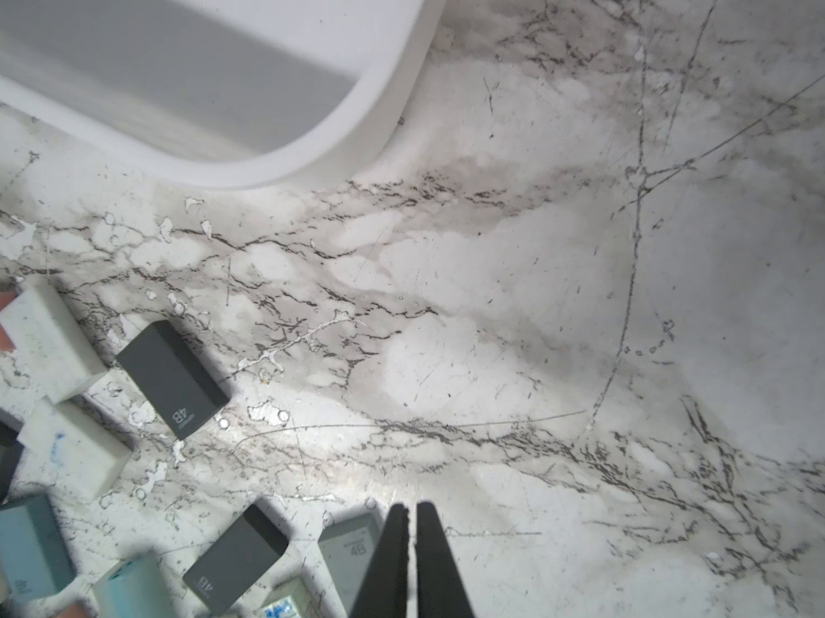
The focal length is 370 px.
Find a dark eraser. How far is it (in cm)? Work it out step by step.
Location: (158, 360)
Edges: (138, 335), (206, 421)
Apparent size = √((206 − 138)² + (421 − 335)²) = 110 px
Actual size ≈ 4.5 cm
Depth = focal length × actual size ÷ apparent size = 370 × 4.5 ÷ 110 = 15.1 cm
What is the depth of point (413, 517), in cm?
16.5
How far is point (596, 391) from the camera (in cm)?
15.3
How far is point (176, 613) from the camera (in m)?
0.182
